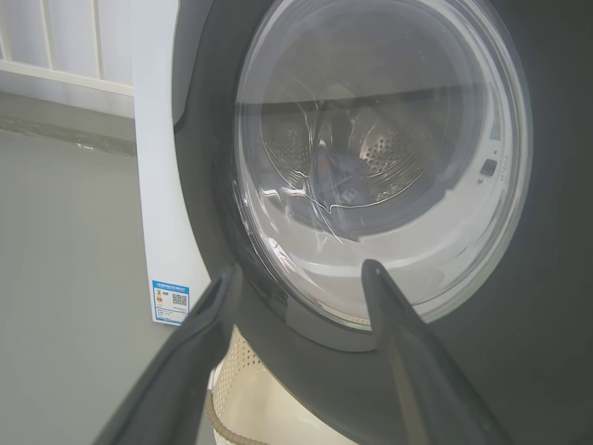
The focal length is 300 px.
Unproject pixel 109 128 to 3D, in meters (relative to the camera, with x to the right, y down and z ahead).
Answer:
(-0.673, -0.337, 1.091)

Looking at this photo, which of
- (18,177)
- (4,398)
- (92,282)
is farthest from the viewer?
(18,177)

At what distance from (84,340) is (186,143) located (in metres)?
0.432

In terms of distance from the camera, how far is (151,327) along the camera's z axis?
23.77 inches

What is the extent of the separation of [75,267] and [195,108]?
0.553 m

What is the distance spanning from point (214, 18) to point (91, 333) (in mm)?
570

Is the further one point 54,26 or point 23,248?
point 54,26

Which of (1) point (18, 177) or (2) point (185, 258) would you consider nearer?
(2) point (185, 258)

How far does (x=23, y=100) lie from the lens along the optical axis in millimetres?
1103

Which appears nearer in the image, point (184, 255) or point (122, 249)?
point (184, 255)

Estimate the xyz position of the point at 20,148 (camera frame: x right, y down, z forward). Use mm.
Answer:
(-962, -260, 1049)

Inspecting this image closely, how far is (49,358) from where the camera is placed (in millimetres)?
512

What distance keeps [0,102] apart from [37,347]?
1.037 meters

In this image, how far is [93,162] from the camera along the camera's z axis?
42.78 inches

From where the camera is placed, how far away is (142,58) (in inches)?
14.21

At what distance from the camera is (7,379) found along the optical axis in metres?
0.469

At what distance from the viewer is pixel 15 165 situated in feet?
3.140

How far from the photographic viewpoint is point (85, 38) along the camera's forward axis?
3.071 feet

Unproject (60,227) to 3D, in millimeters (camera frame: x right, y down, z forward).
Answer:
(-600, 13, 781)

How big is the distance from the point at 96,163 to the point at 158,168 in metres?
0.841

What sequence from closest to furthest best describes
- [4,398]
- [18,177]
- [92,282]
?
[4,398] < [92,282] < [18,177]

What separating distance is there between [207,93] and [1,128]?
121.8 centimetres

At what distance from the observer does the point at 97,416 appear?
45.3cm
